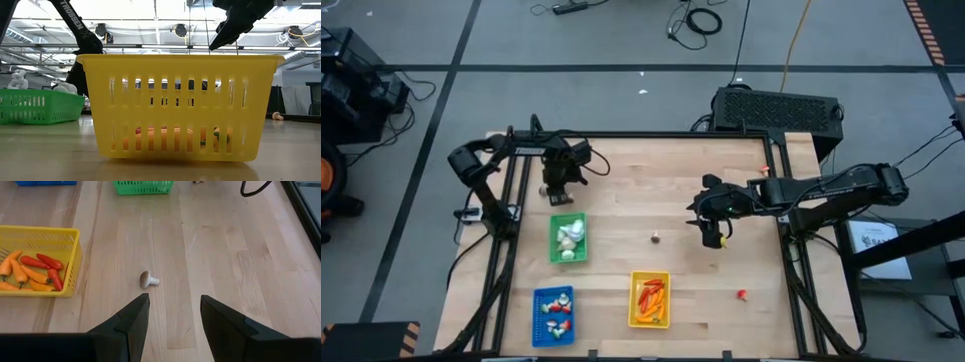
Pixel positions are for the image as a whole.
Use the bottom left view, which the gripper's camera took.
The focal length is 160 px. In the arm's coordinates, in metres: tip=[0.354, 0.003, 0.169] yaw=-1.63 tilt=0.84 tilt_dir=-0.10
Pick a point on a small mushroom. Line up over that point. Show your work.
Small mushroom: at (149, 279)
Going straight down, the gripper lands at: (163, 333)
Gap right in the picture ≈ -0.025 m
Gap up in the picture ≈ 0.083 m
Picture right, in the arm's axes = (cos(yaw), sin(yaw)) = (cos(-1.63), sin(-1.63)) = (-0.059, -0.998)
Picture up, in the arm's axes = (-sin(yaw), cos(yaw)) = (0.998, -0.059)
Move = gap right × picture right + gap up × picture up = -0.025 × (-0.059, -0.998) + 0.083 × (0.998, -0.059) = (0.084, 0.020) m
Target = tip + move = (0.354, 0.003) + (0.084, 0.020) = (0.438, 0.023) m
Distance to move = √(0.084² + 0.020²) = 0.086 m
Already lined up (within 0.02 m)? 0.086 ≥ 0.02, so no
